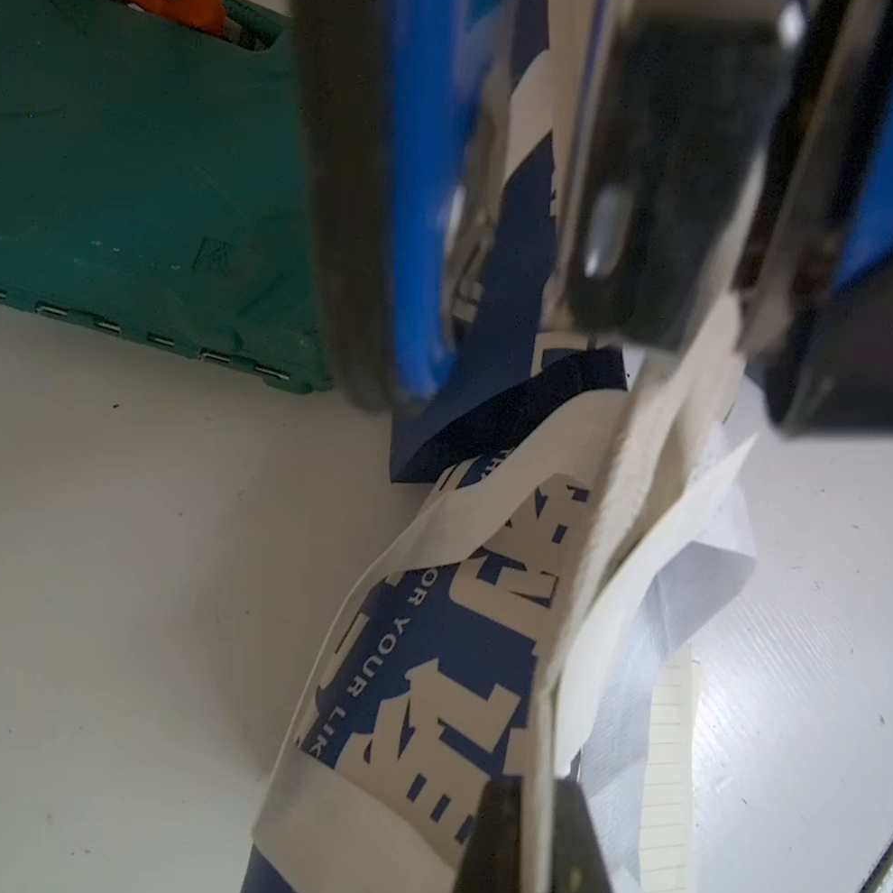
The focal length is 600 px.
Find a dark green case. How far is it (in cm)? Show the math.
Pixel: (40, 150)
Edges: (33, 309), (117, 1)
Size in the image = √((117 - 33)² + (309 - 1)²) = 319 px
Real size ≈ 15.0 cm
Distance from the camera = focal length × real size / size in the image = 600 × 15.0 / 319 = 28.2 cm
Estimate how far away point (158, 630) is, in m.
0.292
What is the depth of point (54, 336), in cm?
30.9
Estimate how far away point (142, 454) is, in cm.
30.8
